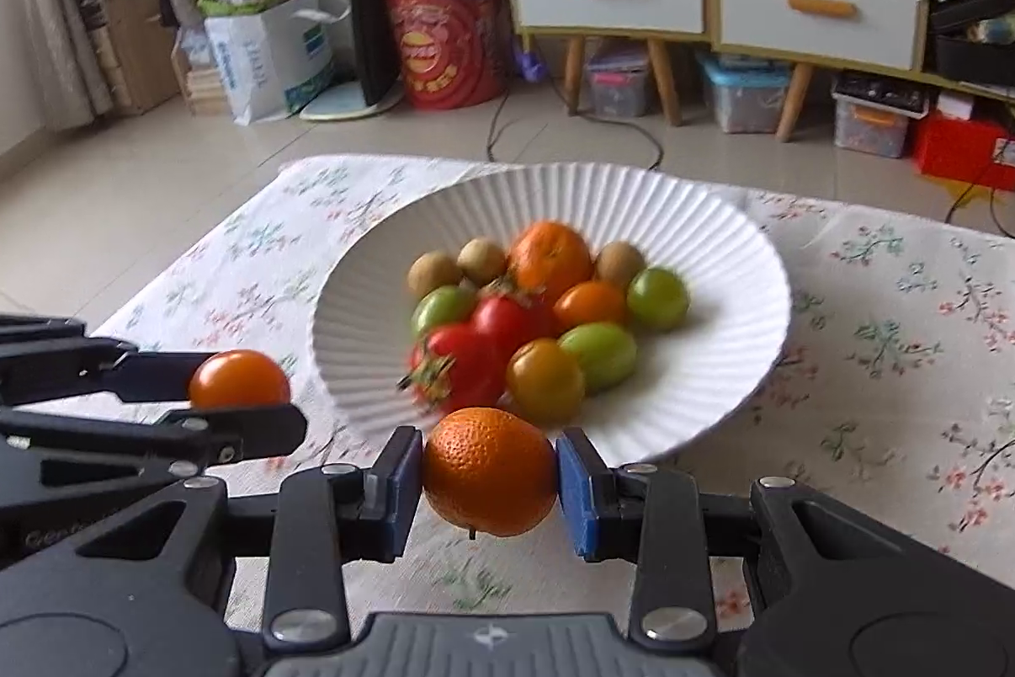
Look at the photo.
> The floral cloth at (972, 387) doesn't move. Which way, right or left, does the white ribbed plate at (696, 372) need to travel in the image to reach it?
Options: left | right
right
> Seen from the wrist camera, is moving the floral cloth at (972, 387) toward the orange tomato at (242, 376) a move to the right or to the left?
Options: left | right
left
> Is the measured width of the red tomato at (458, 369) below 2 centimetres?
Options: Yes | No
No
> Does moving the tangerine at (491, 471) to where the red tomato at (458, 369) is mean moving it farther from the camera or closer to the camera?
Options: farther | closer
farther
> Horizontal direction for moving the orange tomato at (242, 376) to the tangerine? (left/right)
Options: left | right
right
